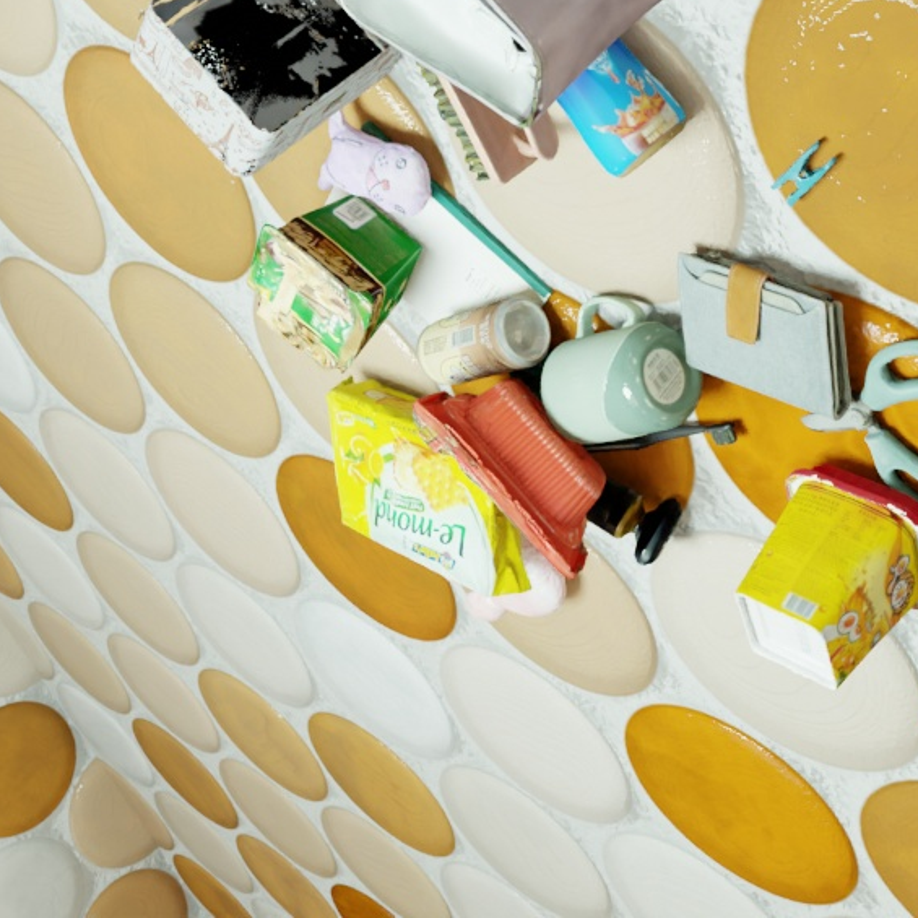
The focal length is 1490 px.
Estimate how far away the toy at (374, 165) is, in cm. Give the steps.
Opposite edges: (325, 159), (431, 198)
Actual span ≈ 9.1 cm
Span in the image = sqrt((431 - 325)^2 + (198 - 159)^2) = 113 px
Depth = focal length * actual span / span in the image = 1490 * 9.1 / 113 = 120.0 cm
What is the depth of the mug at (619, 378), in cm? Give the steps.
Opposite edges: (539, 375), (701, 376)
Actual span ≈ 12.4 cm
Span in the image = sqrt((701 - 539)^2 + (376 - 375)^2) = 162 px
Depth = focal length * actual span / span in the image = 1490 * 12.4 / 162 = 114.0 cm
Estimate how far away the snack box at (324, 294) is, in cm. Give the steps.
Opposite edges: (376, 205), (280, 335)
Actual span ≈ 13.6 cm
Span in the image = sqrt((376 - 280)^2 + (335 - 205)^2) = 162 px
Depth = focal length * actual span / span in the image = 1490 * 13.6 / 162 = 125.1 cm
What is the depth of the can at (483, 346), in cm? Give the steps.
Opposite edges: (418, 361), (549, 323)
Actual span ≈ 11.3 cm
Span in the image = sqrt((549 - 418)^2 + (361 - 323)^2) = 136 px
Depth = focal length * actual span / span in the image = 1490 * 11.3 / 136 = 123.8 cm
